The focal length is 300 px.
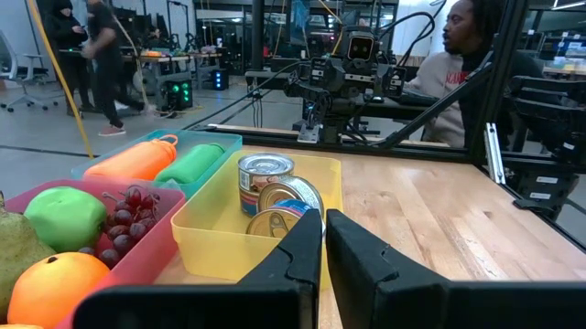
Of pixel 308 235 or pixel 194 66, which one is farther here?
pixel 194 66

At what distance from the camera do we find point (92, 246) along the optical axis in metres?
0.330

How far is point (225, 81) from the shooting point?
4.406 metres

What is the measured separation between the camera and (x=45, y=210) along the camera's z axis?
310 mm

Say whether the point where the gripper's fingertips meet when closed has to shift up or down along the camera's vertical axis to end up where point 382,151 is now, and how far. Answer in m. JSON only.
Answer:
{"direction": "up", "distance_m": 0.060}

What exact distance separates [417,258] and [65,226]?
0.407 meters

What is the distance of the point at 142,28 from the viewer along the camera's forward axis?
368.7cm

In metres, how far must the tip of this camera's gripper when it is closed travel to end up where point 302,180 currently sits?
0.256

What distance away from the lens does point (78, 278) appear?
23.2 centimetres

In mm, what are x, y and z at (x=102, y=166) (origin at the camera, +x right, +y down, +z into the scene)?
(-274, -2, 416)

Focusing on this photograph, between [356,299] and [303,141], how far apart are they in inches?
26.98

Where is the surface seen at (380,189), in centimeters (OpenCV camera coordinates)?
(15.9, 4.0, 55.3)

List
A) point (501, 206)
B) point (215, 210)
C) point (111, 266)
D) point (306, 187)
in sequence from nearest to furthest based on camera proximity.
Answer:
point (111, 266) → point (306, 187) → point (215, 210) → point (501, 206)

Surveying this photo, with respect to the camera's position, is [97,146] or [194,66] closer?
[97,146]

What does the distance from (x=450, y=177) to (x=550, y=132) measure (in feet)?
1.058

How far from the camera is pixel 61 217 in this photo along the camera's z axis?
0.311m

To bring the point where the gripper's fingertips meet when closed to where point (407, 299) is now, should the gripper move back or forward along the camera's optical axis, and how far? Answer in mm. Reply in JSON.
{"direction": "back", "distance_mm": 63}

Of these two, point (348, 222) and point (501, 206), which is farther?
point (501, 206)

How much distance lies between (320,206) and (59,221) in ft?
0.914

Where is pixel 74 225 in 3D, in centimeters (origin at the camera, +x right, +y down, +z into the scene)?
(-23.9, 6.2, 31.7)

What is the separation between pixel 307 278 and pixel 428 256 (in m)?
0.371

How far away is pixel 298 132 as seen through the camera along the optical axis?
81.2cm

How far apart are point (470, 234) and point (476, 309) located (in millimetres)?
461

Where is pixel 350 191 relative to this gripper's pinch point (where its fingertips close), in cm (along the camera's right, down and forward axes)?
(8.9, 2.4, 43.0)

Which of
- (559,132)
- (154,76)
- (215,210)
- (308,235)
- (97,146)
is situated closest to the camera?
(308,235)

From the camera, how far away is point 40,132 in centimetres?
342.6

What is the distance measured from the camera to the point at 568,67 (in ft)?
9.819
